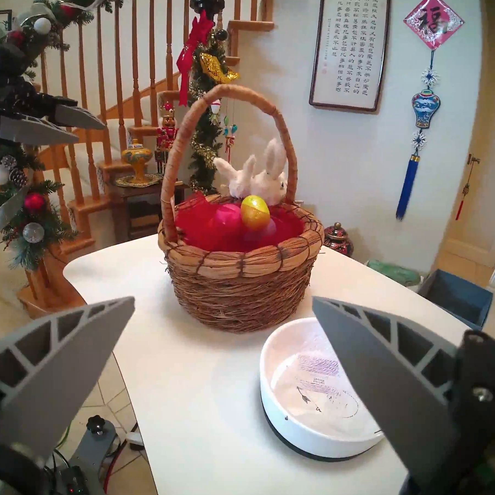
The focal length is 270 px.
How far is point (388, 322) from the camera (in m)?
0.076
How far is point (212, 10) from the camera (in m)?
1.127
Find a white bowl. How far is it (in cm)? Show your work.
Position in the image: (312, 405)
Endpoints: (272, 333), (343, 458)
Size in the image = √((343 - 272)² + (458 - 333)²) = 144 px
Real size ≈ 12.5 cm
Depth = focal length · real size / size in the image = 270 · 12.5 / 144 = 23.4 cm
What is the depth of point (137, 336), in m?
0.327
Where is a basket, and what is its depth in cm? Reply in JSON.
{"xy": [237, 292], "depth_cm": 29.6}
